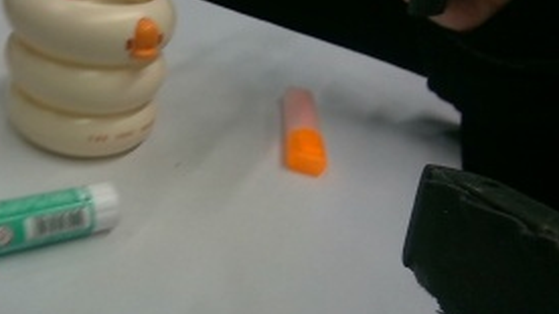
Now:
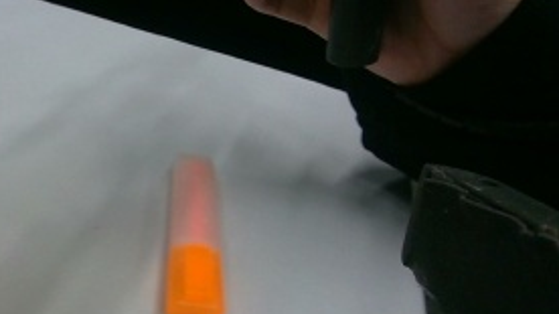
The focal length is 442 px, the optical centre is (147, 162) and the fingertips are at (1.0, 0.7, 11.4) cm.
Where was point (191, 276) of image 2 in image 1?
[304, 142]
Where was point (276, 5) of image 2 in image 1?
out of view
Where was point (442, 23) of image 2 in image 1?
out of view
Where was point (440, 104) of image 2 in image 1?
[488, 47]
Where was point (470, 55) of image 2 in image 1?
[506, 9]
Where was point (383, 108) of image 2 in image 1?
[446, 58]
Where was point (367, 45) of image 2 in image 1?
[437, 1]
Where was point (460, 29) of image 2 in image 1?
out of view
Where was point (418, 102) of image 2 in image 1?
[471, 47]
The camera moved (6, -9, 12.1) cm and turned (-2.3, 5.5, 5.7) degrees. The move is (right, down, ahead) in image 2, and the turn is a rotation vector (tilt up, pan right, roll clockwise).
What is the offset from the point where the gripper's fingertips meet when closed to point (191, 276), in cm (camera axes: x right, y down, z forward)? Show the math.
Match in image 1: (304, 142)
Lens distortion: small
Corrected for the turn = (304, 142) rotated by (2.3, -5.5, -5.7) degrees = (255, 112)
Shift in y = 112 - 276 = -164 px
Pixels from centre = 112 - 162 = -50 px
Depth = (focal length * move down - pixels from centre * move ahead) / shift = (442 * (-9) - (-50) * 12.1) / (-164) = (-3978 - (-605)) / (-164) = -3373 / (-164) = 20.6 cm
Right of the camera = (x - centre x) * depth / focal length = (191 - 147) * 20.6 / 442 = 2.1 cm
Down from the camera = (y - centre y) * depth / focal length = (276 - 162) * 20.6 / 442 = 5.3 cm
Offset = (right, down, depth) - fingertips = (2.1, 5.3, 20.6) - (1.0, 0.7, 11.4) = (1.1, 4.6, 9.2) cm
Would the fingertips close on that exact spot? no
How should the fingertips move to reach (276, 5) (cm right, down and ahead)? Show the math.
Match in image 1: out of view, so can't triangulate
Depth by eye ~ 21.7 cm
Right of the camera = (x - centre x) * depth / focal length = (276 - 147) * 21.7 / 442 = 6.3 cm
Down from the camera = (y - centre y) * depth / focal length = (5 - 162) * 21.7 / 442 = -7.7 cm
Offset = (right, down, depth) - fingertips = (6.3, -7.7, 21.7) - (1.0, 0.7, 11.4) = (5.3, -8.4, 10.3) cm
Would the fingertips close on that exact spot? no
